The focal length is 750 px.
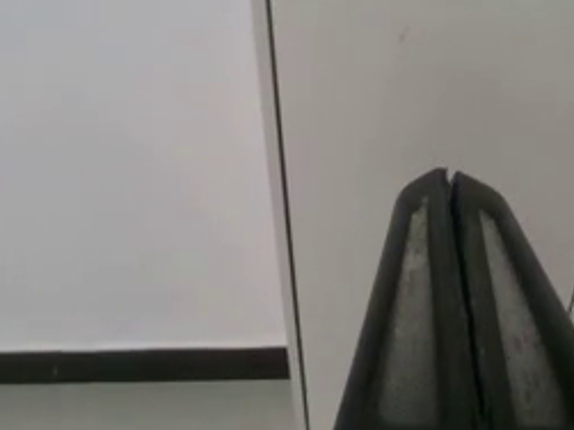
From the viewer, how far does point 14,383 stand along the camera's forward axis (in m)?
1.334

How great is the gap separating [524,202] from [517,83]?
0.124 metres

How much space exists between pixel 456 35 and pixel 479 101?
62 mm

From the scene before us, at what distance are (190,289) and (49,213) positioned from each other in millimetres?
234

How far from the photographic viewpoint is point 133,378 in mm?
1322

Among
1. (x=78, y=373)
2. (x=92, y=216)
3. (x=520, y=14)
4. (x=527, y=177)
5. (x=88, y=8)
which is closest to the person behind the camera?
(x=520, y=14)

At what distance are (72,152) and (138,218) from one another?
132 millimetres

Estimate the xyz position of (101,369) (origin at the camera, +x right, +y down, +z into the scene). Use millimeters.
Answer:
(-305, 260, 1308)

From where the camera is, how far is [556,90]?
56.9 cm

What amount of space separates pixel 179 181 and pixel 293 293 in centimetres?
38.0

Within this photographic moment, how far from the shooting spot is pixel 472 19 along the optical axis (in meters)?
0.533

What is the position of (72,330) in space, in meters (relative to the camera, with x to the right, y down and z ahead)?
(-0.342, 0.188, 1.268)

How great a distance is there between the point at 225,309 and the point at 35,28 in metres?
0.514

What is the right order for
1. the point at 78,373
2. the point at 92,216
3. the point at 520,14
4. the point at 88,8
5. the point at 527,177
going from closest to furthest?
the point at 520,14, the point at 527,177, the point at 88,8, the point at 92,216, the point at 78,373

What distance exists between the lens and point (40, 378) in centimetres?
132.9

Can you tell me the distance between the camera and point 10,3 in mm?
898

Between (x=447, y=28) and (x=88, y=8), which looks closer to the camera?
(x=447, y=28)

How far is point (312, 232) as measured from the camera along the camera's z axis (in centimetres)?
67.1

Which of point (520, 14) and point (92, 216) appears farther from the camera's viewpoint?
point (92, 216)

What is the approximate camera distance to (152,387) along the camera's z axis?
1312 millimetres

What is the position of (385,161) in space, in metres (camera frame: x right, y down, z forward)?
(0.083, -0.044, 0.619)

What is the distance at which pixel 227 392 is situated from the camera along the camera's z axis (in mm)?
1292
